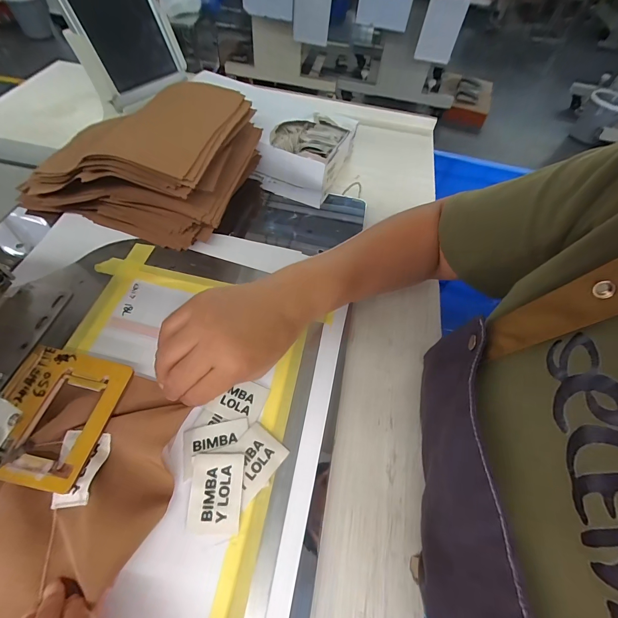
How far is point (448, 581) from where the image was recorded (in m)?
0.18

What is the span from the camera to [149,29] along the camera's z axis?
53.7cm

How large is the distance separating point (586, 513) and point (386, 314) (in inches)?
10.38

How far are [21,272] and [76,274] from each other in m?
0.06

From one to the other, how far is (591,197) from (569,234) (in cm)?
2.5

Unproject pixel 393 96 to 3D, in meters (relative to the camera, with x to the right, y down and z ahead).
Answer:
(0.636, -1.601, 2.410)

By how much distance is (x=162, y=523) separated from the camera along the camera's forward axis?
0.819 feet

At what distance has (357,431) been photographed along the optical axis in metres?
0.32

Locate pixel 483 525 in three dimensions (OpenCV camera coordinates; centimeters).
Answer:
(9.4, 11.6, 17.1)

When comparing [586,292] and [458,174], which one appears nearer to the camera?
[586,292]

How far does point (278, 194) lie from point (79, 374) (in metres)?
0.39

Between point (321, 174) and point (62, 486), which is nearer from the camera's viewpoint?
point (62, 486)

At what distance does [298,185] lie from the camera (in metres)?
0.51

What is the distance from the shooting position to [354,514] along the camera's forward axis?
0.932 feet

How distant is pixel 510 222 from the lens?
276 millimetres

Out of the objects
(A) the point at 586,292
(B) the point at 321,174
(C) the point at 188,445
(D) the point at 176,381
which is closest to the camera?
(A) the point at 586,292

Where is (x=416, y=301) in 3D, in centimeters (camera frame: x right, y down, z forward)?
(13.7, -1.0, 40.8)

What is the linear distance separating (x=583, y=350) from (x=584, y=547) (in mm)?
100

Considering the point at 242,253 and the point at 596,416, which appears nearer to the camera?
the point at 596,416

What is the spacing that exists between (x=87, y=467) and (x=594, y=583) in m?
0.33

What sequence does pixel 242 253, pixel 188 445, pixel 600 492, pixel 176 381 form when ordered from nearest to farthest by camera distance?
pixel 600 492 < pixel 176 381 < pixel 188 445 < pixel 242 253

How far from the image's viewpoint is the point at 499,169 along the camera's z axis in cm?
67.3

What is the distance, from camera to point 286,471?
280mm
